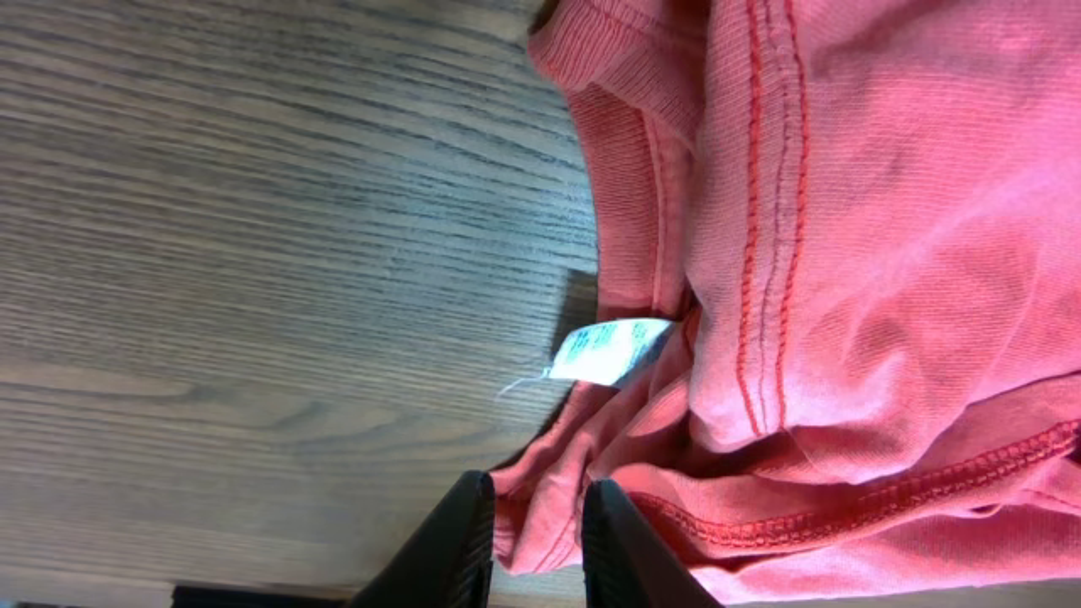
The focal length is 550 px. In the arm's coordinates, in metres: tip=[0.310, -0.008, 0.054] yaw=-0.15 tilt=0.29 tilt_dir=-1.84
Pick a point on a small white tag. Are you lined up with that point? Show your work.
Small white tag: pixel (605, 348)
Going straight down, the gripper lands at: (548, 271)
Gap right in the picture: about 0.017 m
Gap up in the picture: about -0.023 m
Picture right, in the arm's axes = (cos(yaw), sin(yaw)) = (cos(-0.15), sin(-0.15)) = (0.989, -0.149)
Picture up, in the arm's axes = (-sin(yaw), cos(yaw)) = (0.149, 0.989)
Move = gap right * picture right + gap up * picture up = 0.017 * (0.989, -0.149) + (-0.023) * (0.149, 0.989) = (0.013, -0.025) m
Target = tip + move = (0.310, -0.008) + (0.013, -0.025) = (0.323, -0.033) m
Length of the move = sqrt(0.013^2 + (-0.025)^2) = 0.028 m
Lined up (within 0.02 m)? 0.028 >= 0.02, so no
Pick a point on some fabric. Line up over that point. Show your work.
Fabric: pixel (831, 141)
Going straight down, the gripper lands at: (548, 271)
Gap right in the picture: about 0.048 m
Gap up in the picture: about 0.048 m
Picture right, in the arm's axes = (cos(yaw), sin(yaw)) = (cos(-0.15), sin(-0.15)) = (0.989, -0.149)
Picture up, in the arm's axes = (-sin(yaw), cos(yaw)) = (0.149, 0.989)
Move = gap right * picture right + gap up * picture up = 0.048 * (0.989, -0.149) + 0.048 * (0.149, 0.989) = (0.055, 0.040) m
Target = tip + move = (0.310, -0.008) + (0.055, 0.040) = (0.365, 0.032) m
Length of the move = sqrt(0.055^2 + 0.040^2) = 0.068 m
Lined up already (within 0.02 m)? 0.068 >= 0.02, so no
